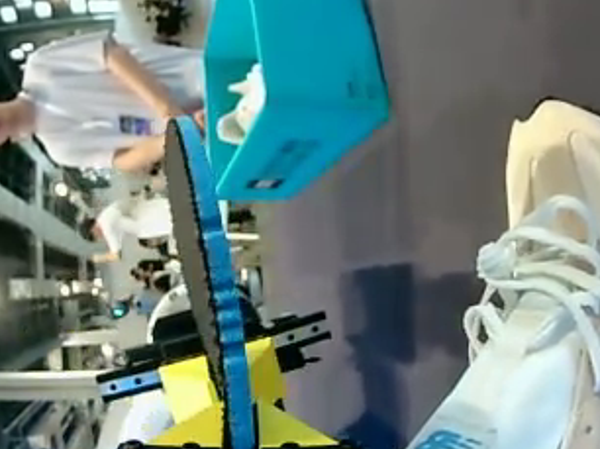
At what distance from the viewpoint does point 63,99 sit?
40.97 inches

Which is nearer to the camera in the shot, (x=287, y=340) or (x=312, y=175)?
(x=287, y=340)

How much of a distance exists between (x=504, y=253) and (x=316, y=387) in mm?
548

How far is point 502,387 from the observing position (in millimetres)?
138

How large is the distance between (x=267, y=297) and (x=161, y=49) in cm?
80.2

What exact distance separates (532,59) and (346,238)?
34.6 centimetres

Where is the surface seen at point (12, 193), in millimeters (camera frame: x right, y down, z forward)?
(-5262, -671, 6282)

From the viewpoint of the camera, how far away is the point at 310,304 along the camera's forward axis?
667mm

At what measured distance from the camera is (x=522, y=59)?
249 mm

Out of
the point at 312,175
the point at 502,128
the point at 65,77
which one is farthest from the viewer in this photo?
the point at 65,77

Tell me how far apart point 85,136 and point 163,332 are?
1.118 m

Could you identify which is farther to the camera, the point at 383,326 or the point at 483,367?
the point at 383,326

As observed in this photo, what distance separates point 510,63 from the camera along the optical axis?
26.1 cm

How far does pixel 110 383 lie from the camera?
0.689 ft

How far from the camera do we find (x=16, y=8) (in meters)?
5.394

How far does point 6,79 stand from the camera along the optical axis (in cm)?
606.0

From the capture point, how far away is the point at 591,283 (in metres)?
0.141

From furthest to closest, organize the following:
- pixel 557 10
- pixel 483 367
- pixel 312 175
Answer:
pixel 312 175 → pixel 557 10 → pixel 483 367

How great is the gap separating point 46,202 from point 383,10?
8.026m

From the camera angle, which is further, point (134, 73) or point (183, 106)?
point (183, 106)

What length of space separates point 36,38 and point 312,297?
26.715ft

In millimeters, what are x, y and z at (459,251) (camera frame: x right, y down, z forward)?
(138, 22, 335)

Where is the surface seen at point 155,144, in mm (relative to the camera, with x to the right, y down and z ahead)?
(-440, -255, 1207)
